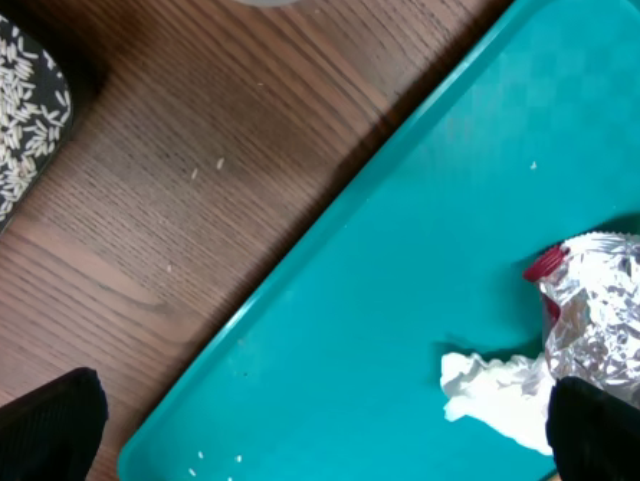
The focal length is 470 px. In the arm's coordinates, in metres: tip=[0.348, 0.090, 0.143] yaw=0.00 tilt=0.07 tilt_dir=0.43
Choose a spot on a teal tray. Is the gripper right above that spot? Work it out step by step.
Teal tray: at (603, 118)
Where the gripper would land: (308, 170)
Gap right in the picture ≈ 0.142 m
Gap up in the picture ≈ 0.028 m
Picture right, in the arm's axes = (cos(yaw), sin(yaw)) = (cos(0.00), sin(0.00)) = (1.000, 0.000)
Picture up, in the arm's axes = (-sin(yaw), cos(yaw)) = (0.000, 1.000)
Move = gap right × picture right + gap up × picture up = 0.142 × (1.000, 0.000) + 0.028 × (0.000, 1.000) = (0.142, 0.028) m
Target = tip + move = (0.348, 0.090) + (0.142, 0.028) = (0.490, 0.118) m
Distance to move = √(0.142² + 0.028²) = 0.145 m
Lined up (within 0.02 m)? 0.145 ≥ 0.02, so no
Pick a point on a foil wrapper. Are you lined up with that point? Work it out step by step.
Foil wrapper: at (632, 290)
Where the gripper would land: (308, 170)
Gap right in the picture ≈ 0.159 m
Gap up in the picture ≈ -0.050 m
Picture right, in the arm's axes = (cos(yaw), sin(yaw)) = (cos(0.00), sin(0.00)) = (1.000, 0.000)
Picture up, in the arm's axes = (-sin(yaw), cos(yaw)) = (0.000, 1.000)
Move = gap right × picture right + gap up × picture up = 0.159 × (1.000, 0.000) + (-0.050) × (0.000, 1.000) = (0.159, -0.050) m
Target = tip + move = (0.348, 0.090) + (0.159, -0.050) = (0.507, 0.040) m
Distance to move = √(0.159² + (-0.050)²) = 0.167 m
Lined up (within 0.02 m)? 0.167 ≥ 0.02, so no
